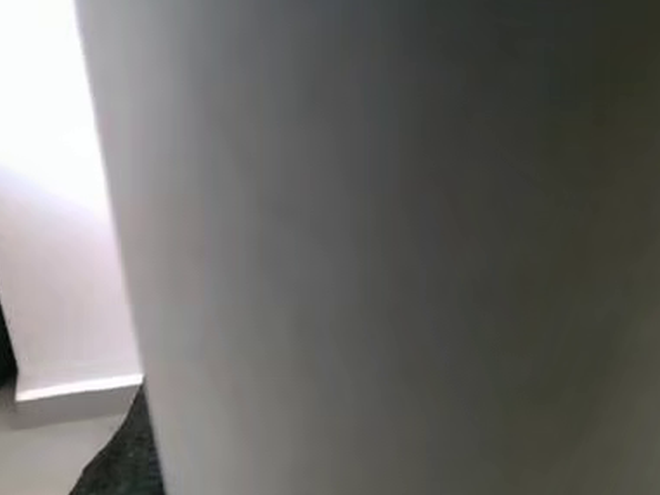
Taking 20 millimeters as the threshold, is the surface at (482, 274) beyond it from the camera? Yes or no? yes
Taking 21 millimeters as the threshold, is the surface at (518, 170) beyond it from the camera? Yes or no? yes
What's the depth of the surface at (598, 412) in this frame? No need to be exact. approximately 50 millimeters
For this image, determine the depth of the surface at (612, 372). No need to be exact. approximately 49 millimeters
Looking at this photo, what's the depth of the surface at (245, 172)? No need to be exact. approximately 49 millimeters
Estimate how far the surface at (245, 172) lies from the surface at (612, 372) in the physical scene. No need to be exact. approximately 29 millimeters
